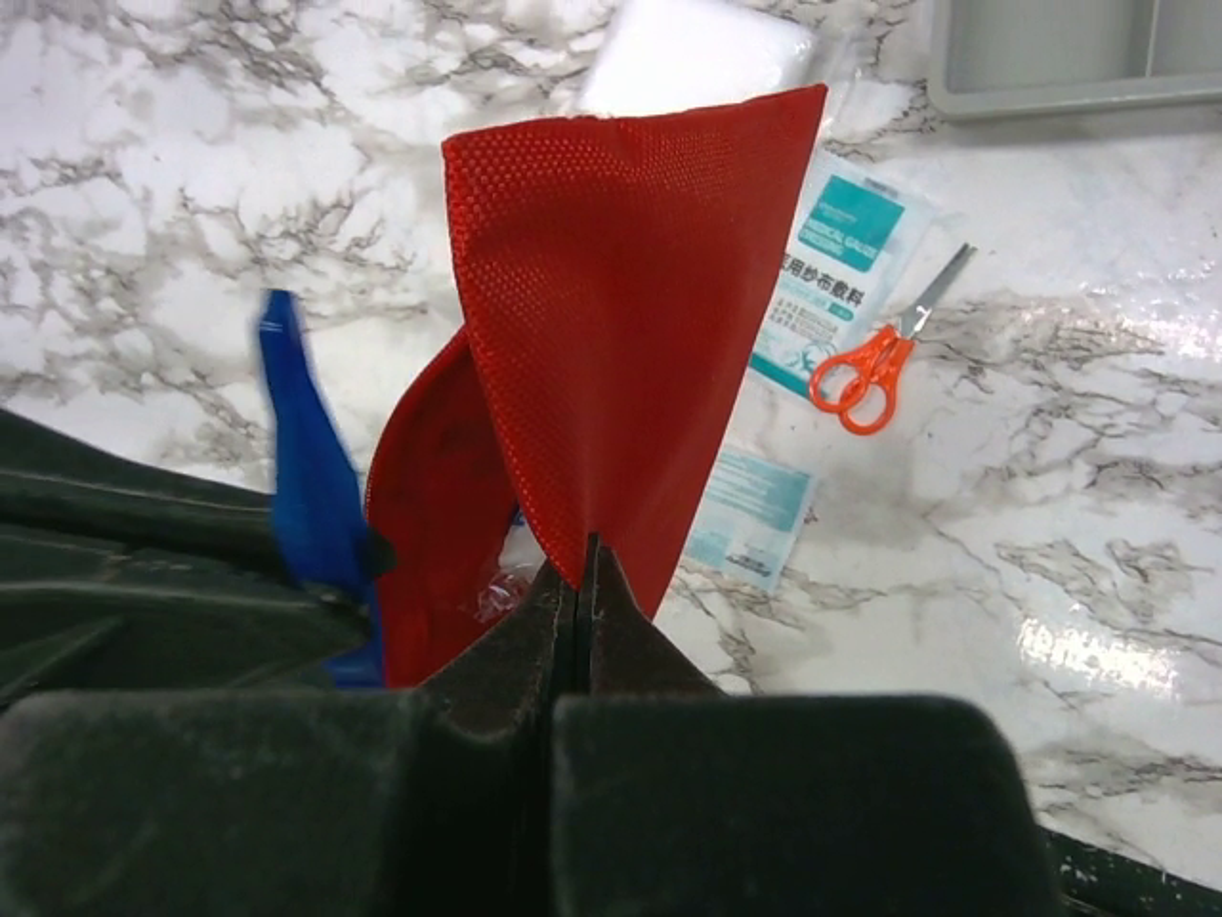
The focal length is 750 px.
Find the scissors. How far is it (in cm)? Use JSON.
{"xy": [875, 363], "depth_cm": 33.2}
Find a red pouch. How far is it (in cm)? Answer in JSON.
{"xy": [617, 243], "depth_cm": 11.8}
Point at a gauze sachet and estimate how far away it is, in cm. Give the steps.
Position in the image: (860, 228)
Edges: (776, 381), (876, 181)
Size in pixels = √((876 - 776)² + (381 - 181)²) = 224 px
Real size ≈ 9.7 cm
Distance = focal length · real size / size in pixels = 750 · 9.7 / 224 = 32.5 cm
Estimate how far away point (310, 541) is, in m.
0.113
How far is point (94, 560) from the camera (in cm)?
11.1
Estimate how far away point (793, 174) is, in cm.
16.6
